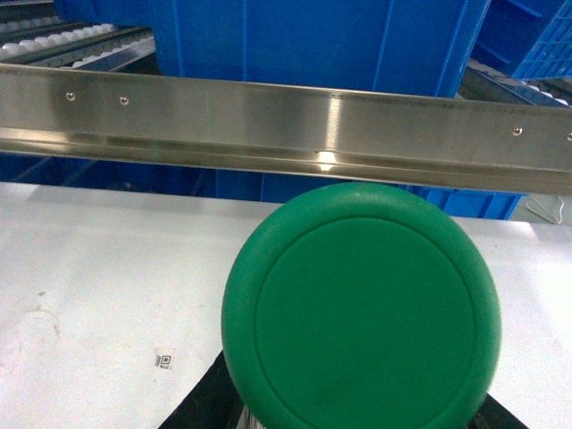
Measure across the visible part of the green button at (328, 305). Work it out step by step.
True size ≈ 5.1 cm
Opposite edges: (222, 305), (499, 305)
Size in pixels = 499 − 222 = 277 px
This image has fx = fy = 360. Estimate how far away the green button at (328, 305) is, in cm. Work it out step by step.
Distance from the camera = focal length × true size ÷ size in pixels = 360 × 5.1 ÷ 277 = 6.6 cm
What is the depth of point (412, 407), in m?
0.063
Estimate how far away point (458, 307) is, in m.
0.064
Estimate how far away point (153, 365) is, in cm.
32.2
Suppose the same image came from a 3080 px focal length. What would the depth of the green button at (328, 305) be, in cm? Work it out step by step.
Distance from the camera = focal length × true size ÷ size in pixels = 3080 × 5.1 ÷ 277 = 56.7 cm
